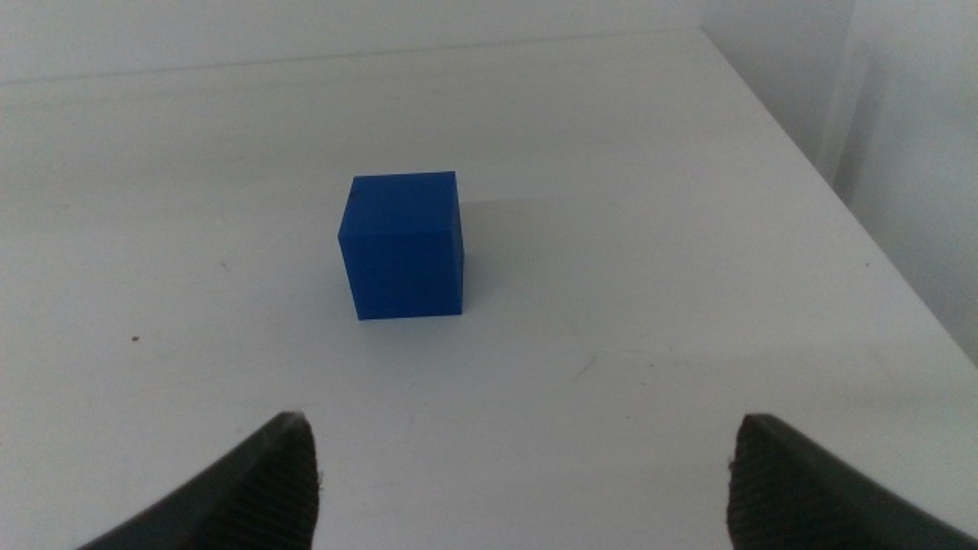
> how far in front of the tool tip is the blue cube, along the approach
(Unit: cm) Reply in plain English.
Roughly 19.0 cm.
> How far apart sideways are the gripper tips and the blue cube, and in what direction (cm)? Reply in plain English.
Just about 4.4 cm left.
